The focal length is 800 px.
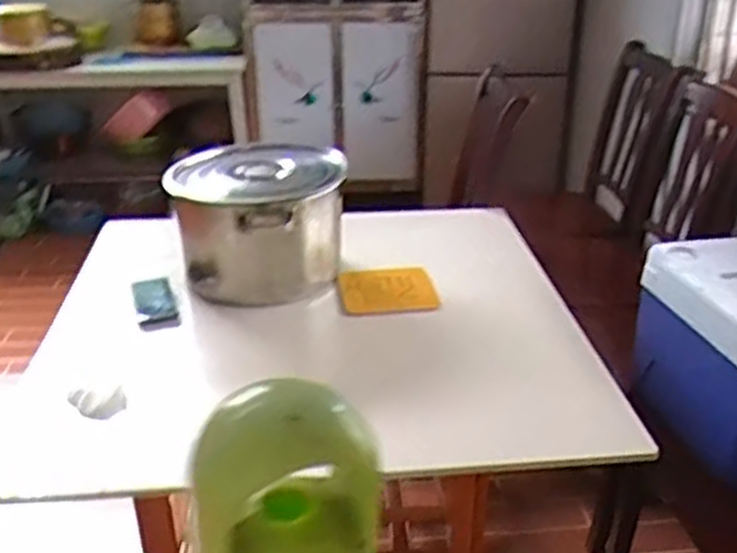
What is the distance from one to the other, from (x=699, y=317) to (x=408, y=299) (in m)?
0.547

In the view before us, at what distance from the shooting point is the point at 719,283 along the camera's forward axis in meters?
1.425

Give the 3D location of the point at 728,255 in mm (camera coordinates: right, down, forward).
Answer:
(689, -39, 1517)

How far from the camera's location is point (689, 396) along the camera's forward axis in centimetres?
151.5

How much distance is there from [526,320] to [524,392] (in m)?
0.138

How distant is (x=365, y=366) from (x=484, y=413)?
260 mm

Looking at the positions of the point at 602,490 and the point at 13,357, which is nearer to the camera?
the point at 602,490

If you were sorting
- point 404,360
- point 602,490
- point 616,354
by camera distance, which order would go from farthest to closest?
1. point 616,354
2. point 602,490
3. point 404,360

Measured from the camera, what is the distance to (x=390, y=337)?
5.295 feet

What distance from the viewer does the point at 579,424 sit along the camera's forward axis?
148.5cm

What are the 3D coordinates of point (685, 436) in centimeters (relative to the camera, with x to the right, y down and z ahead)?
(62.0, 31.3, 155.2)

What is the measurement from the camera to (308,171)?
1.761 meters

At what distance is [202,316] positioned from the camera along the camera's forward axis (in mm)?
1635

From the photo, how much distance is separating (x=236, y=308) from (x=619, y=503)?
38.97 inches

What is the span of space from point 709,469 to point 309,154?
1034mm

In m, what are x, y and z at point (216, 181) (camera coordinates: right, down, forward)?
(-0.319, -0.199, 1.698)

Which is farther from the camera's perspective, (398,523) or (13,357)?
(13,357)

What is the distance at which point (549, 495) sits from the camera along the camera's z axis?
6.261ft

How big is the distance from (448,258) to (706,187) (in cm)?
133.4

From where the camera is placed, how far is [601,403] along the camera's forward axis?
144.9cm

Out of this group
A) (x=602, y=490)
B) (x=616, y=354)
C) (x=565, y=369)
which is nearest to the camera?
(x=565, y=369)

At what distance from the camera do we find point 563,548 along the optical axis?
1.891m

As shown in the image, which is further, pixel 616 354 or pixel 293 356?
pixel 616 354
